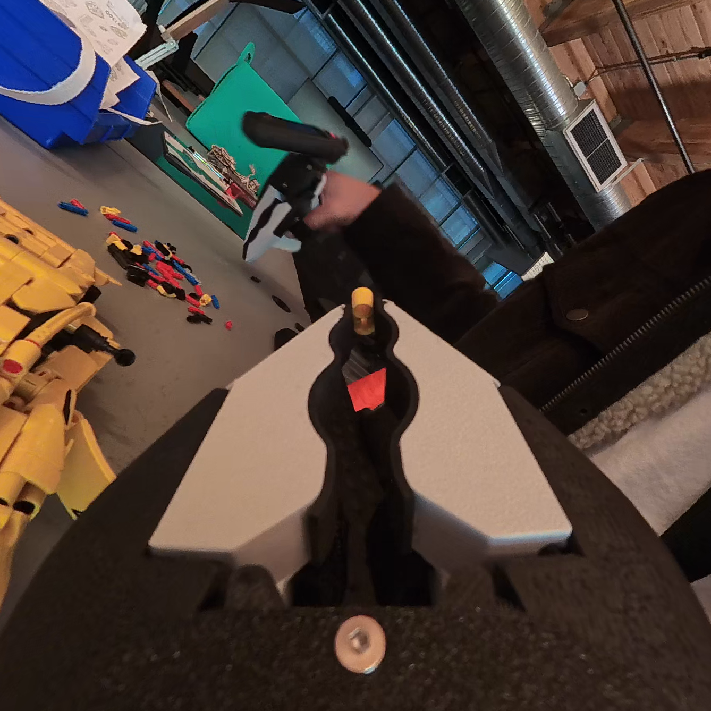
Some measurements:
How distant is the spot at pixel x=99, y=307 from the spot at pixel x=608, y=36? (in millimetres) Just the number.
4662
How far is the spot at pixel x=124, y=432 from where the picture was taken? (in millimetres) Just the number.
226
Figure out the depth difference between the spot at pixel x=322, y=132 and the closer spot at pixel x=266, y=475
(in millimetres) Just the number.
433
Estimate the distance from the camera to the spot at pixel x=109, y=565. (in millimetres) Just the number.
63
